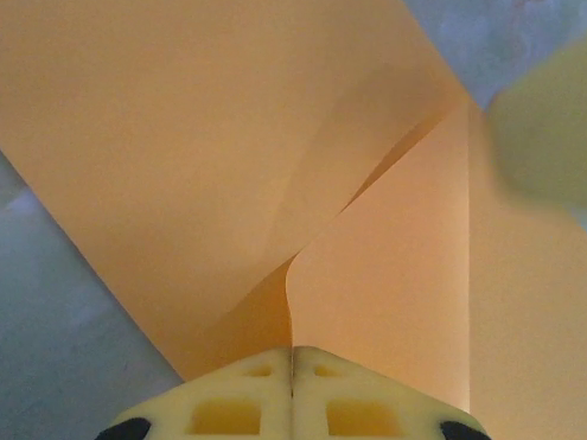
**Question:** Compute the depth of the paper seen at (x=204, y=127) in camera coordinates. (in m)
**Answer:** Approx. 0.096 metres.

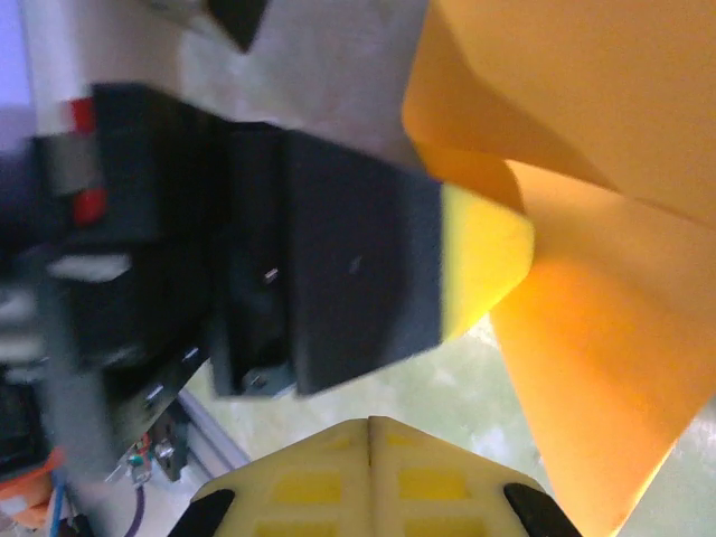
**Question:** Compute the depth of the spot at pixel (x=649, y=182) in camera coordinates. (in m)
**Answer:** Approx. 0.099 metres.

